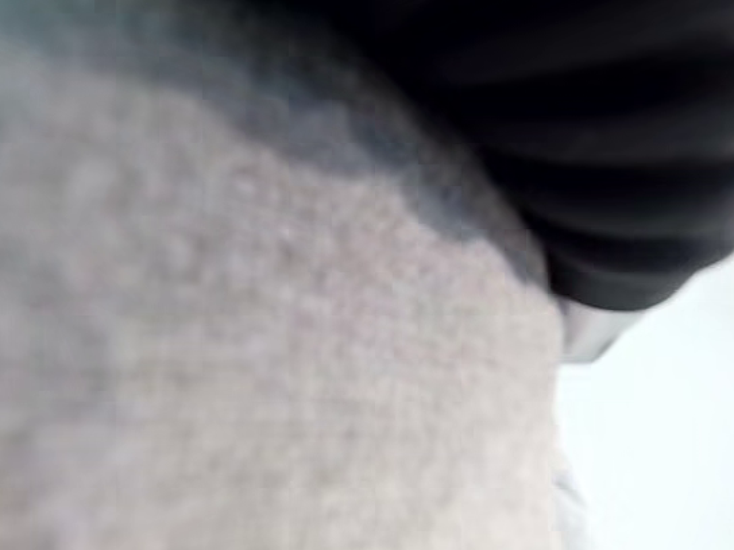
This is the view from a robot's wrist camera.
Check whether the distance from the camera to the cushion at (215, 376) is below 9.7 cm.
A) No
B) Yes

B) Yes

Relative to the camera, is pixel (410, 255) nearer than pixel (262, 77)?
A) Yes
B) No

B) No

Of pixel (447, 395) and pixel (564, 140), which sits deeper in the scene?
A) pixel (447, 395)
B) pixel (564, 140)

A) pixel (447, 395)

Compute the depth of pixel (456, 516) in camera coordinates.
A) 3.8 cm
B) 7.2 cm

B) 7.2 cm

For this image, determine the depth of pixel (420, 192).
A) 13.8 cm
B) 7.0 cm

B) 7.0 cm

